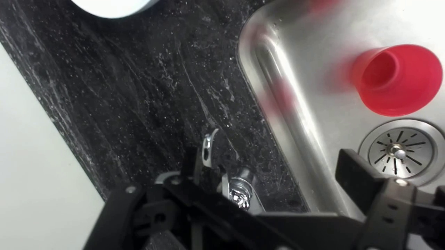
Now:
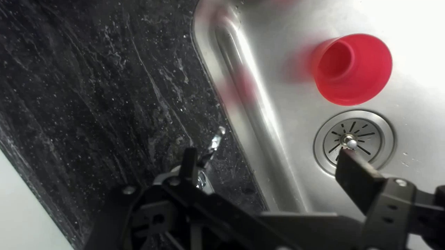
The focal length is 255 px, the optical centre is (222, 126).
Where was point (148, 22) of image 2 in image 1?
[197, 48]
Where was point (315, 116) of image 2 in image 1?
[358, 126]
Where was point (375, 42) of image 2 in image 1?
[423, 51]
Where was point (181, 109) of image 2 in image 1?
[228, 125]
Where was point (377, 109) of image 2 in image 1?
[427, 117]
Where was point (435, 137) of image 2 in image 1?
out of view
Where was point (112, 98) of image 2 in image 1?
[165, 117]
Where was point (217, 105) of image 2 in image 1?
[262, 120]
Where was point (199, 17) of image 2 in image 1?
[243, 39]
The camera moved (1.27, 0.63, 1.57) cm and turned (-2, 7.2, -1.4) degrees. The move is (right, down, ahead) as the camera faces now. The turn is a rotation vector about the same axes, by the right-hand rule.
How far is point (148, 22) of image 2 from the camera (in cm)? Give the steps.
Same point in image 1: (197, 48)
Lens distortion: small
With the camera's turn undone = (197, 48) rotated by (2, -7.2, 1.4) degrees = (166, 35)
Disparity in x = 166 - 148 = 18 px
Pixels from centre = 166 - 222 = -56 px
Depth = (focal length * move right - pixels from centre * move ahead) / disparity = (255 * 1.27 - (-56) * 1.57) / 18 = (323.85 - (-87.92)) / 18 = 411.77 / 18 = 22.9 cm
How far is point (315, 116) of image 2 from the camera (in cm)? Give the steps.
Same point in image 1: (358, 126)
Lens distortion: small
With the camera's turn undone = (358, 126) rotated by (2, -7.2, 1.4) degrees = (319, 120)
Disparity in x = 319 - 315 = 4 px, too small to triangulate
Depth by eye: about 38.3 cm
